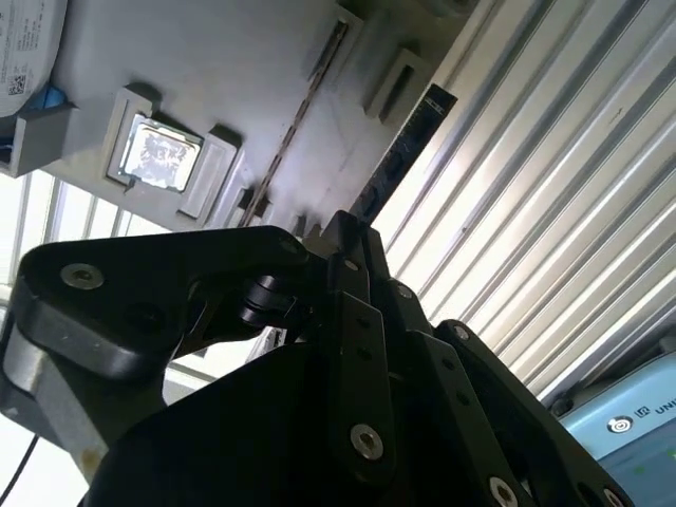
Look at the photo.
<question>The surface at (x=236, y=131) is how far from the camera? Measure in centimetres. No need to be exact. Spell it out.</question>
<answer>Twenty-three centimetres.</answer>
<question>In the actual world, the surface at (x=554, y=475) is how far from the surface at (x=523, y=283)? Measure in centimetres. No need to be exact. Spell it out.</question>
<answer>Twenty-two centimetres.</answer>
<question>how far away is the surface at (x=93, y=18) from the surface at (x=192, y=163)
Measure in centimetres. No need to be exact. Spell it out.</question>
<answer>Eight centimetres.</answer>
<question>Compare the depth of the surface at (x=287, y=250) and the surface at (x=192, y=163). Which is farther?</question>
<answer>The surface at (x=192, y=163).</answer>
